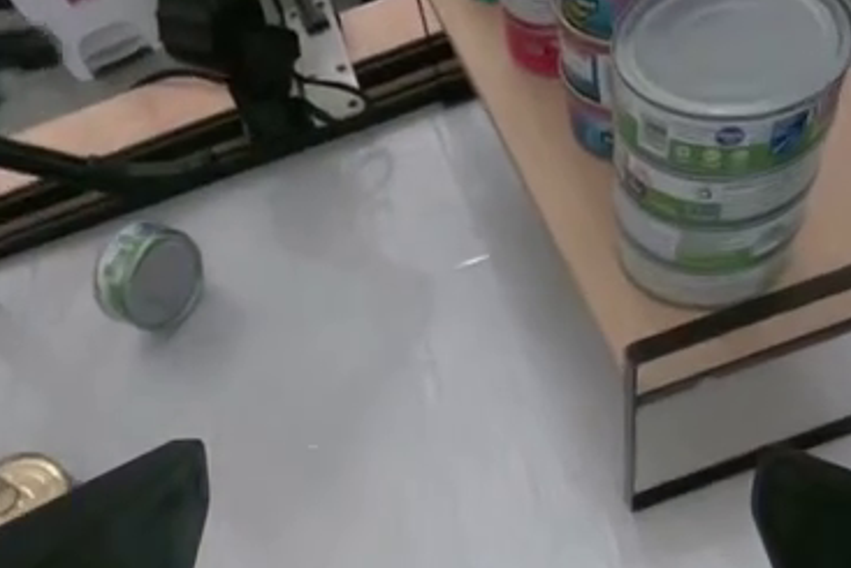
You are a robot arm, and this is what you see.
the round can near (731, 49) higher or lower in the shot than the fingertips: Higher.
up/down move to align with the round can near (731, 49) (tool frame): 6.1 cm up.
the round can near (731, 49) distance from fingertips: 23.3 cm.
